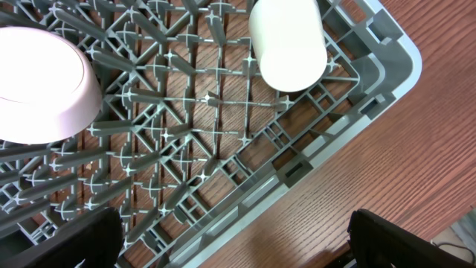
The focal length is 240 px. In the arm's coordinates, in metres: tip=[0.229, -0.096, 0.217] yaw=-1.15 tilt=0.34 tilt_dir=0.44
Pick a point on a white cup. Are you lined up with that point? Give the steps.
White cup: pixel (286, 32)
Where the gripper would land: (237, 144)
Gap right in the picture: about 0.040 m
Gap up in the picture: about 0.109 m
Picture right, in the arm's axes = (cos(yaw), sin(yaw)) = (cos(-1.15), sin(-1.15)) = (0.408, -0.913)
Picture up, in the arm's axes = (-sin(yaw), cos(yaw)) = (0.913, 0.408)
Move = gap right * picture right + gap up * picture up = 0.040 * (0.408, -0.913) + 0.109 * (0.913, 0.408) = (0.116, 0.008) m
Target = tip + move = (0.229, -0.096) + (0.116, 0.008) = (0.345, -0.088) m
Length of the move = sqrt(0.116^2 + 0.008^2) = 0.116 m
Lined up (within 0.02 m)? 0.116 >= 0.02, so no
